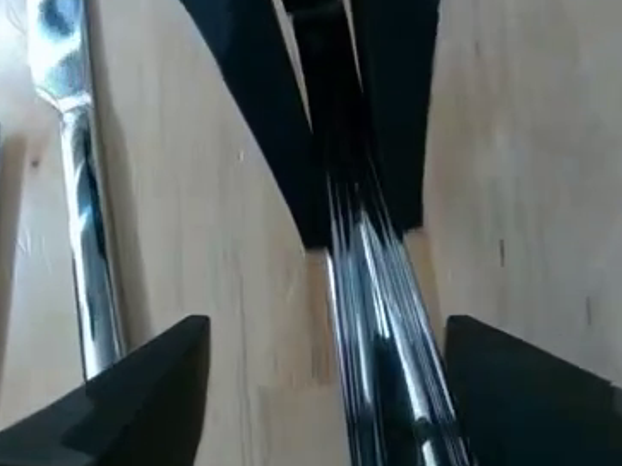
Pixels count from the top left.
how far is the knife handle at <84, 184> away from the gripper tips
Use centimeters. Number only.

9.0

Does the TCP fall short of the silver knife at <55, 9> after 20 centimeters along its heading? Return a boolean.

false

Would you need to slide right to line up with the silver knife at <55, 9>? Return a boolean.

false

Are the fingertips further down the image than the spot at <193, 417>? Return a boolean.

false

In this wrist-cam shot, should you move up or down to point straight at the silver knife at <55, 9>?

up

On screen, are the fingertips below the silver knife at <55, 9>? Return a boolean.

true

